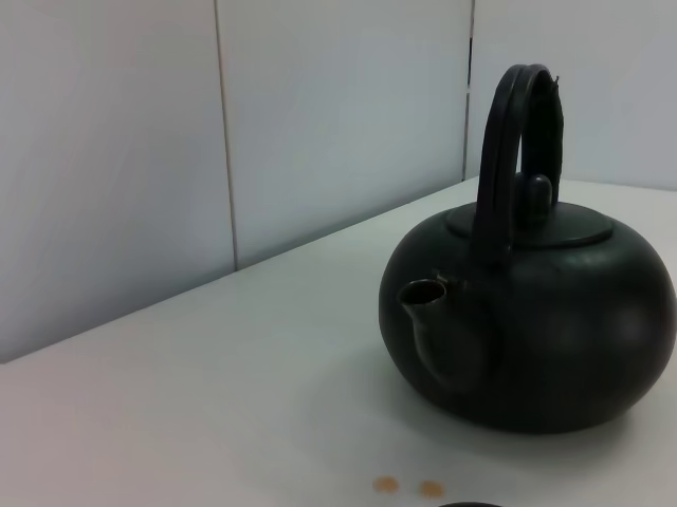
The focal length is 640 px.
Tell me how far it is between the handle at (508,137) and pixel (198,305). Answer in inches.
10.2
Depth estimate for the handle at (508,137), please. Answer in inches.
10.0
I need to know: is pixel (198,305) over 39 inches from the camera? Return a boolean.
False
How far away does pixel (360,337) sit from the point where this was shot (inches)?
15.2
